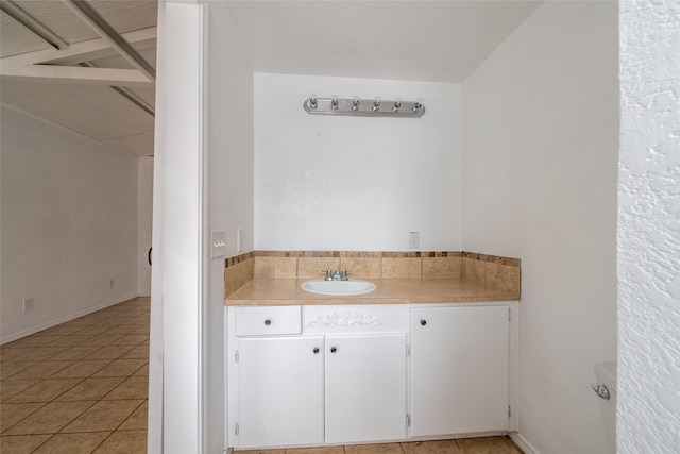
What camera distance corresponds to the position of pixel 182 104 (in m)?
1.06

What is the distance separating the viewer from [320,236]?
1.98 m

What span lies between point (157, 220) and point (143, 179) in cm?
438

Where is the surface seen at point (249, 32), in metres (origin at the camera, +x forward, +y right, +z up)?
(1.57, -0.54, 1.15)

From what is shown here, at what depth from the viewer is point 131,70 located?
6.61 ft

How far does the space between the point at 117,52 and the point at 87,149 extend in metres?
2.52

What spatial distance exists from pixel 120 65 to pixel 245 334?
2.36 meters

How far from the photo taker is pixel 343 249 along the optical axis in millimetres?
1992

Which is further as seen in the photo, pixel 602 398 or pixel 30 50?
pixel 30 50

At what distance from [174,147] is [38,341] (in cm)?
324

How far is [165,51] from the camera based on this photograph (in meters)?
1.07

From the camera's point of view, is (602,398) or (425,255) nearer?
(602,398)

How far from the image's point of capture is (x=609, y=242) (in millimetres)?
1025

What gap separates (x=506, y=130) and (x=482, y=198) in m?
0.44

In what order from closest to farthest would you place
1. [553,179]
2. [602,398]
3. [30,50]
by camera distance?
[602,398], [553,179], [30,50]

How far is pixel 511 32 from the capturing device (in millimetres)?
1535

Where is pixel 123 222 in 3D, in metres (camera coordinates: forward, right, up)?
(4.20, -3.42, 0.07)

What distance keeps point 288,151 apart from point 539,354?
195 cm

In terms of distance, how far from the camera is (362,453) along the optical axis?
55.4 inches

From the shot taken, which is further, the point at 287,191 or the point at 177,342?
the point at 287,191

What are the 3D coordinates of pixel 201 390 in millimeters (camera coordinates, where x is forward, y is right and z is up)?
(1073, -561, -662)

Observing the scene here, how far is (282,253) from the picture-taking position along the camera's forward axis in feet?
6.37

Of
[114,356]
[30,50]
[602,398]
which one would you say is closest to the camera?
[602,398]
